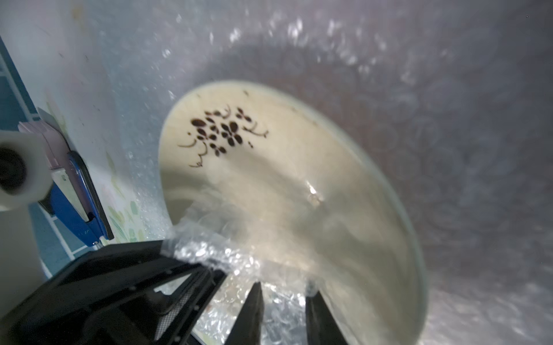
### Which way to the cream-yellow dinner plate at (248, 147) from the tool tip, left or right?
Left

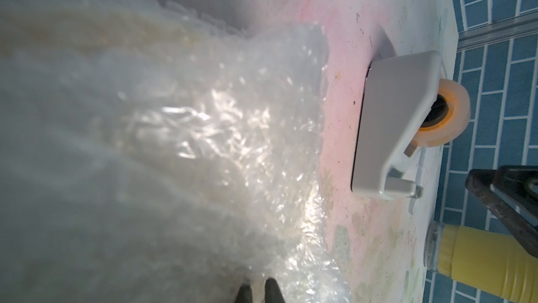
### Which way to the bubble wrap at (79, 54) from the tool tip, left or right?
Left

